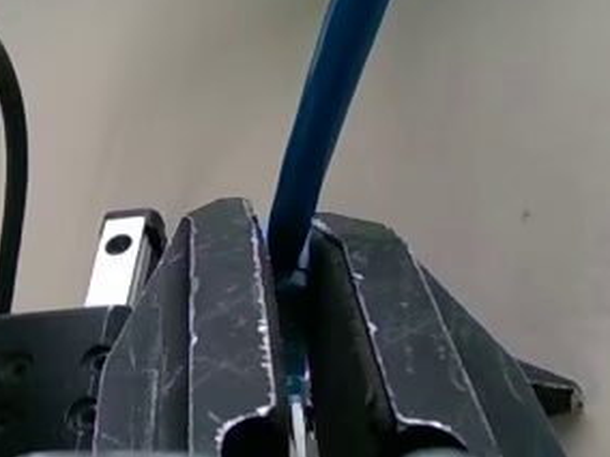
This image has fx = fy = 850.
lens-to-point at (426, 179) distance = 0.183 m.
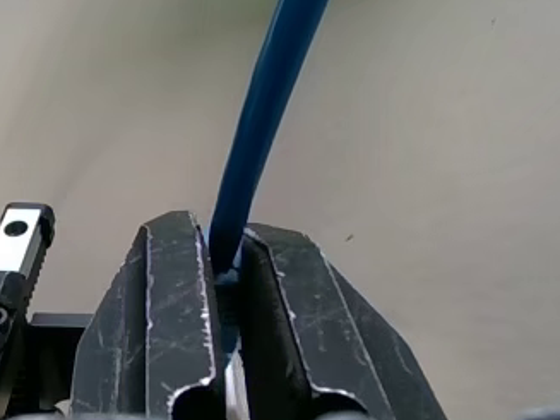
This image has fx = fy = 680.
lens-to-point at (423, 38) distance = 0.179 m.
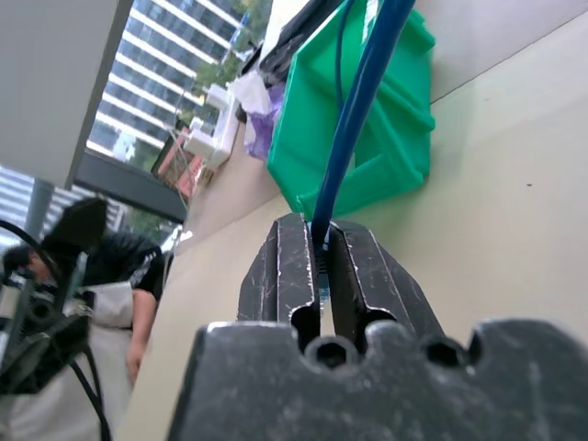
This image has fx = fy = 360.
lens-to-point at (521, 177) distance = 0.192 m.
